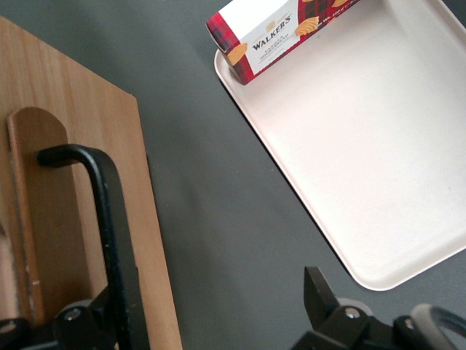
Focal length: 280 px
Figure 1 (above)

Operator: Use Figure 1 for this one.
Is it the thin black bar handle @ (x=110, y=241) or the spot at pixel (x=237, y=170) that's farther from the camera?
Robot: spot at pixel (x=237, y=170)
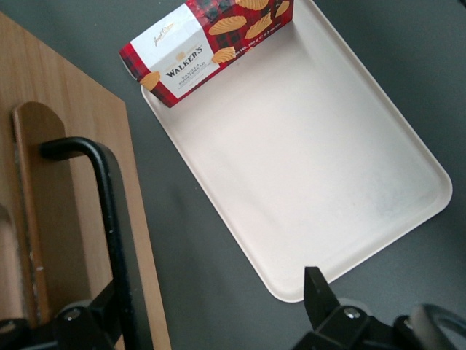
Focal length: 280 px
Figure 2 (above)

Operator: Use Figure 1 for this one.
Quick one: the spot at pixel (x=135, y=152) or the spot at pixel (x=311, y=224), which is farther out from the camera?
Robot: spot at pixel (x=311, y=224)
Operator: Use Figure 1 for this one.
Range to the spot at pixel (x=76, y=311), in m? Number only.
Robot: 0.098
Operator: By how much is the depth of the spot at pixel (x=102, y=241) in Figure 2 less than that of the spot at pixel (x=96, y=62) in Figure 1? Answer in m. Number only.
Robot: 0.258
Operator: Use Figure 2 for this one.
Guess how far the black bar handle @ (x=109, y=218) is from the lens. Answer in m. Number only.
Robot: 0.116
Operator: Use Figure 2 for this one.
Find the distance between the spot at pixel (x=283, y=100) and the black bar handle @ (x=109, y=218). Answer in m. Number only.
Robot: 0.316
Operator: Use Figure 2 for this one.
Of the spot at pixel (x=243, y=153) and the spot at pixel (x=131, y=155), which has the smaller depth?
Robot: spot at pixel (x=131, y=155)
